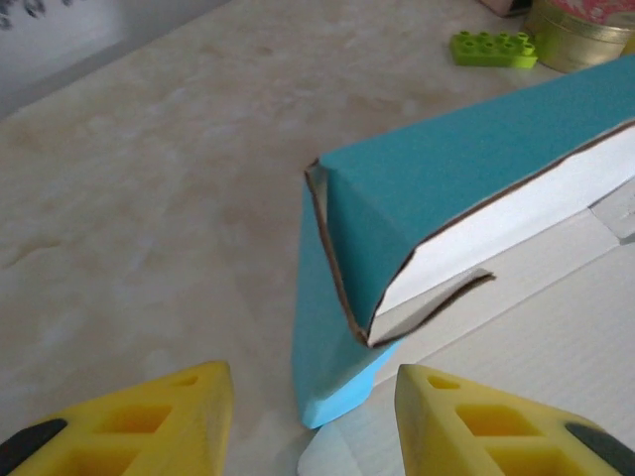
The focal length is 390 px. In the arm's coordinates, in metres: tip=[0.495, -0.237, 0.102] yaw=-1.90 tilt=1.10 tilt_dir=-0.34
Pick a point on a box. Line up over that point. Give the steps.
Box: pixel (466, 169)
Where the gripper would land: (307, 445)
Gap right in the image: about 0.022 m
Gap up in the image: about 0.018 m
Image right, in the arm's axes = (cos(yaw), sin(yaw)) = (cos(-1.90), sin(-1.90)) = (-0.323, -0.946)
Image up, in the arm's axes = (-sin(yaw), cos(yaw)) = (0.946, -0.323)
Move = gap right * image right + gap up * image up = 0.022 * (-0.323, -0.946) + 0.018 * (0.946, -0.323) = (0.010, -0.027) m
Goal = tip + move = (0.495, -0.237) + (0.010, -0.027) = (0.505, -0.264) m
Length of the move = sqrt(0.010^2 + (-0.027)^2) = 0.029 m
Already lined up (within 0.02 m)? 0.029 >= 0.02, so no
